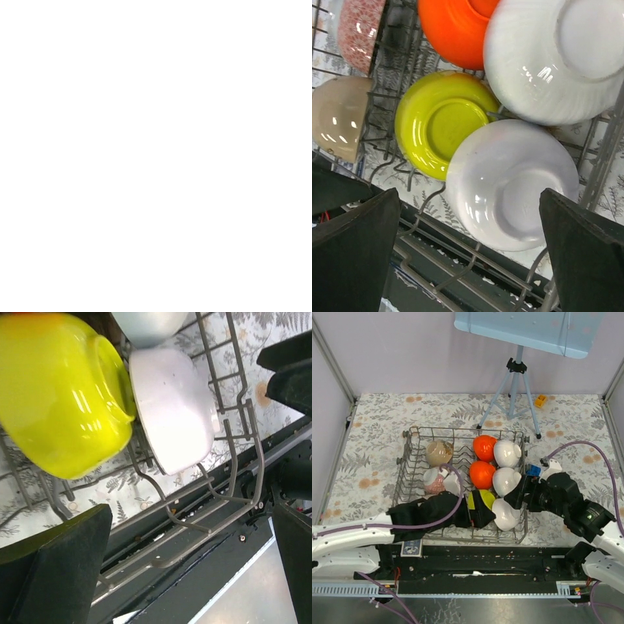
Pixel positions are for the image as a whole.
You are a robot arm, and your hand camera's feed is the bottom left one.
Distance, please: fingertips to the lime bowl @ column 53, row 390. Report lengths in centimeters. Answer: 9.6
